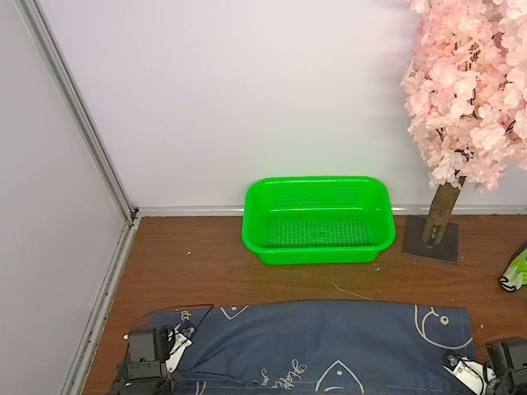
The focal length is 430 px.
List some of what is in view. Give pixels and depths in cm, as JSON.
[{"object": "green plastic basket", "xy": [297, 220], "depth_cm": 121.1}, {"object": "pink artificial blossom tree", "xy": [506, 42], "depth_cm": 66.1}]
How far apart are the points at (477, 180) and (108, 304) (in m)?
0.905
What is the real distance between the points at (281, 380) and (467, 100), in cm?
63.7
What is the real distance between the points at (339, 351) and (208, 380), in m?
0.285
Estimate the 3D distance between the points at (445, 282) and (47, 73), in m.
1.012
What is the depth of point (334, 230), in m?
1.184
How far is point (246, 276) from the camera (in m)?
1.092
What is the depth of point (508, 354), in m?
0.668
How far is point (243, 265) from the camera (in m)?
1.110
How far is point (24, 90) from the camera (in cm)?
95.5
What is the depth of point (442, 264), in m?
1.121
